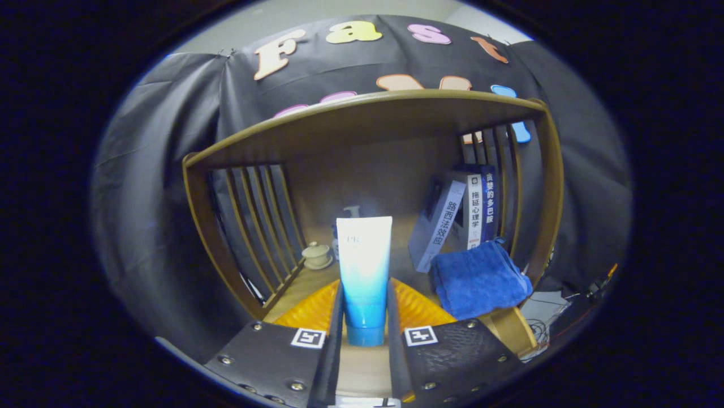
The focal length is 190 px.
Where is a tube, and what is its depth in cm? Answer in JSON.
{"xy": [363, 233], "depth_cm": 12.4}
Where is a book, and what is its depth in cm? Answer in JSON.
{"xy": [445, 190], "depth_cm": 37.2}
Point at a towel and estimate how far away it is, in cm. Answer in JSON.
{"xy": [481, 284], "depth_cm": 25.5}
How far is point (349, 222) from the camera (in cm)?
12.4
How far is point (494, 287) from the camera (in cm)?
23.5
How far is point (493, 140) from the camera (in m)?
0.30
